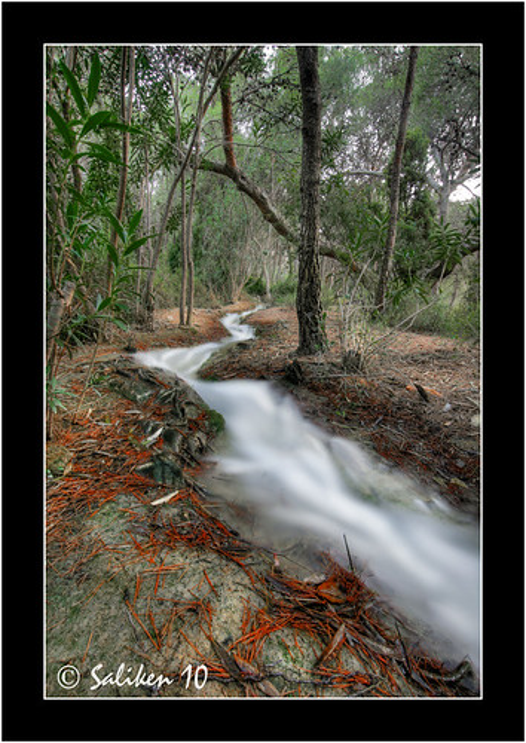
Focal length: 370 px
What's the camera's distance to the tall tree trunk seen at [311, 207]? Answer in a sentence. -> The estimated depth of the tall tree trunk seen at [311, 207] from the camera is 356.0 cm.
